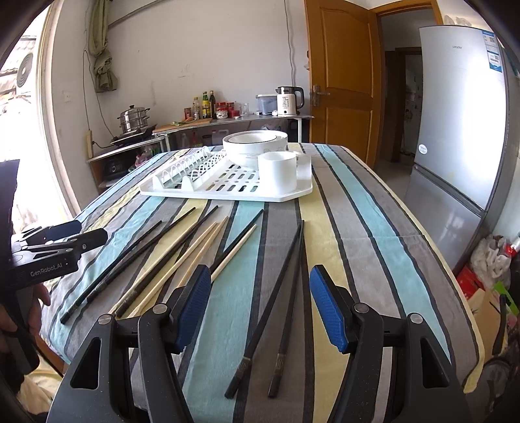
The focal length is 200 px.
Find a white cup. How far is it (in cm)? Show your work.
Location: (277, 166)
Endpoints: (258, 174), (296, 172)
Size in pixels = sqrt((296 - 258)**2 + (174 - 172)**2) = 38 px
True size ~ 6.4 cm
Depth = focal length * true size / size in pixels = 200 * 6.4 / 38 = 33.7 cm
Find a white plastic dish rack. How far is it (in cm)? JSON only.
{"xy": [210, 179], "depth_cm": 42.7}
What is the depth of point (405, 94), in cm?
209.8
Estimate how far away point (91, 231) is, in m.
0.16
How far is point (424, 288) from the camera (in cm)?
16.8
